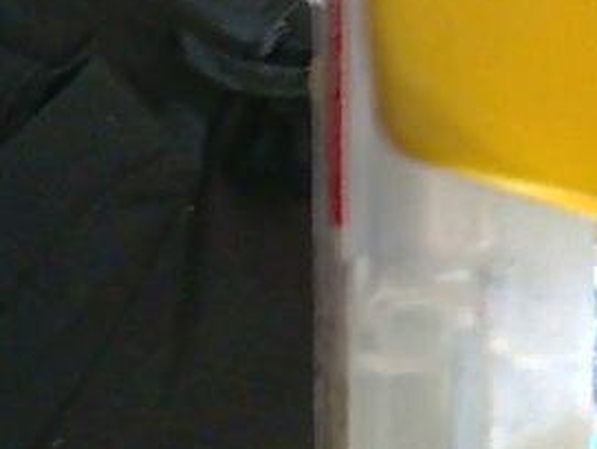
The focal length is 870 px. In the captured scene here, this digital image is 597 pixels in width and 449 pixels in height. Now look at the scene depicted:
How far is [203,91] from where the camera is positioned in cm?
24.2

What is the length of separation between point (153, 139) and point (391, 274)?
14.0cm

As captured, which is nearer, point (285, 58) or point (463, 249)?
point (463, 249)

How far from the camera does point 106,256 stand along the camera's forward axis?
19.8cm

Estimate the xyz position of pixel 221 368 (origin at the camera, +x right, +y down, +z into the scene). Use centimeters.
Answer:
(-2.0, 3.8, 22.9)

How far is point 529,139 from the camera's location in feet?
0.169

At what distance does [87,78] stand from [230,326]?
0.083m

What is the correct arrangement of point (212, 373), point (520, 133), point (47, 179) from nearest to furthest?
point (520, 133) < point (47, 179) < point (212, 373)

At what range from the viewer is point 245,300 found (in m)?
0.239

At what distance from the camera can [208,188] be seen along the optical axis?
239 millimetres

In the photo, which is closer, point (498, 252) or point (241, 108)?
point (498, 252)

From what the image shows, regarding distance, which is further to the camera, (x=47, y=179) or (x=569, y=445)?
(x=47, y=179)

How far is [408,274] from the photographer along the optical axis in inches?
2.32

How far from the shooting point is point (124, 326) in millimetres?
208

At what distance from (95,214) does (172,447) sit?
0.203 ft

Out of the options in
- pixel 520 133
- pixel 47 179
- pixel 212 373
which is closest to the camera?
pixel 520 133

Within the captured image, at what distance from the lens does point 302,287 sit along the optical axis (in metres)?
0.256

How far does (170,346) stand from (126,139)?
0.189 ft

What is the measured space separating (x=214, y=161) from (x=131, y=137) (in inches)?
2.20

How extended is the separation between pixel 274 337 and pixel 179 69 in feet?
0.255

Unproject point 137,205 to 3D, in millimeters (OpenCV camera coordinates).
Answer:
(-36, -4, 201)

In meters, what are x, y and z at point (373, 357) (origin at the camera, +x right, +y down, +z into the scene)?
(0.005, 0.009, 0.060)

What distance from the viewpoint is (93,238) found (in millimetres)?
191
